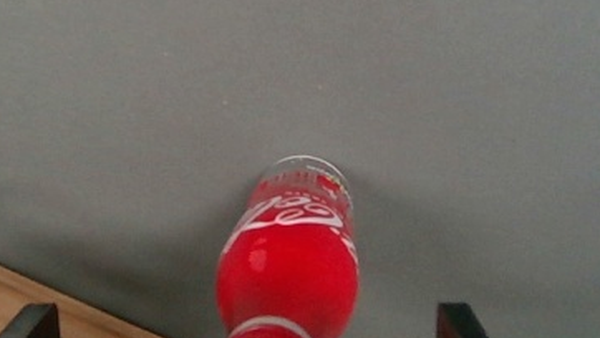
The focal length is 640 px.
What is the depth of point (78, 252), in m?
0.36
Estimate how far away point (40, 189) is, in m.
0.35
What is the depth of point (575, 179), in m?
0.33
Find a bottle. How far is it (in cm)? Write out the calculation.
Pixel: (285, 282)
Edges: (218, 302), (352, 308)
Size in the image = sqrt((352 - 218)**2 + (308 - 302)**2) = 134 px
Actual size ~ 4.8 cm
Depth = focal length * actual size / size in the image = 640 * 4.8 / 134 = 22.9 cm
